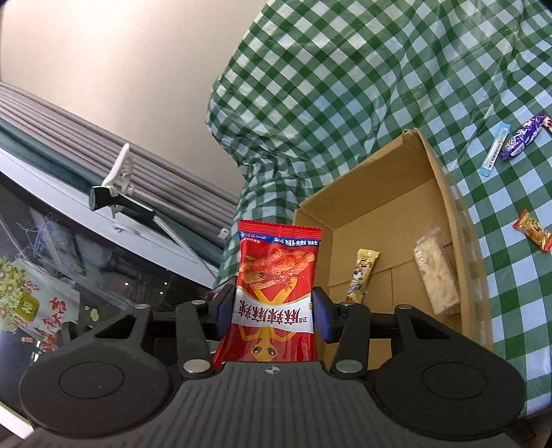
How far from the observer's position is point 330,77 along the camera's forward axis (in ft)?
1.716

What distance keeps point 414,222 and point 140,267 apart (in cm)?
133.4

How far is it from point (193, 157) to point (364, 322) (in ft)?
3.615

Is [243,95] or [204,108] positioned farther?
[204,108]

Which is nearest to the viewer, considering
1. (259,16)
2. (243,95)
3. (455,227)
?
(455,227)

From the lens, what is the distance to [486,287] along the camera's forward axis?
0.794 feet

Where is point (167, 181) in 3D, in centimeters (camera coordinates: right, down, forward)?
(-46.2, -21.5, 103.6)

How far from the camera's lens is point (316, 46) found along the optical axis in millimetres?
477

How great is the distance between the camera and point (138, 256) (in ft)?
3.697

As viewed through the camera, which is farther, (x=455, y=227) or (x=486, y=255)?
(x=486, y=255)

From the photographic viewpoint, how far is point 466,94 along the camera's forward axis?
0.337m

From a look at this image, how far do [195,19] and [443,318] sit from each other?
0.925 metres

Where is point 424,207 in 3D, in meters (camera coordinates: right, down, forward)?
(0.240, -0.037, 0.362)

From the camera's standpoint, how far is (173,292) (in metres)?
1.378

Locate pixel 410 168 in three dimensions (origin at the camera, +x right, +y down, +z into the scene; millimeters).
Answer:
(215, -99, 361)

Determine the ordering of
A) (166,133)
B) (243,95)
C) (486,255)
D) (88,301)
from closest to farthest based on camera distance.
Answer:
(486,255) → (243,95) → (166,133) → (88,301)

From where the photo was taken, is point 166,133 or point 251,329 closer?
point 251,329

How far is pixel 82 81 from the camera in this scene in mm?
748

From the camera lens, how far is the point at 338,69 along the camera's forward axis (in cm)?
49.9

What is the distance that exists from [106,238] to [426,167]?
126.0 cm

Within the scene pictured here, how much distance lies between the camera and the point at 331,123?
60.3 centimetres

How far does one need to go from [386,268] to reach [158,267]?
111.5 centimetres

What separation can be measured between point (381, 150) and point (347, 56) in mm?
288
